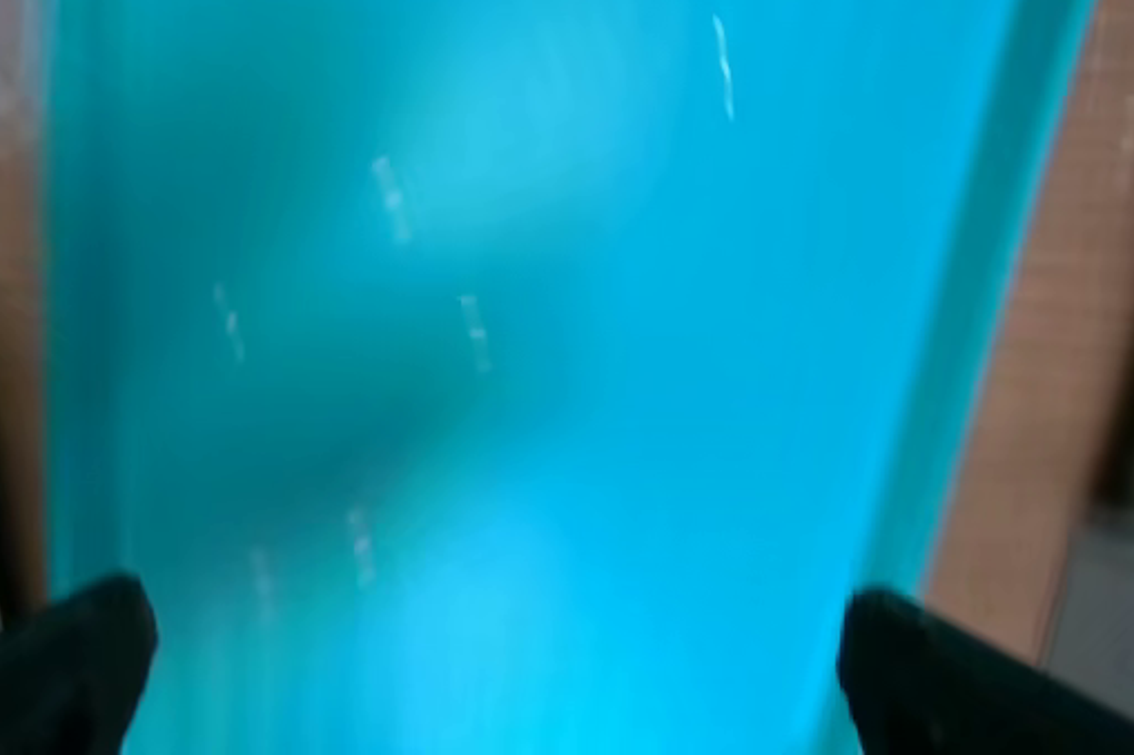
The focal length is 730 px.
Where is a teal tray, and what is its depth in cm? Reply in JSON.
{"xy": [533, 230], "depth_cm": 22.6}
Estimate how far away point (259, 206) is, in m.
0.209
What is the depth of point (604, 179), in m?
0.225
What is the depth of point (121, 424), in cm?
22.1
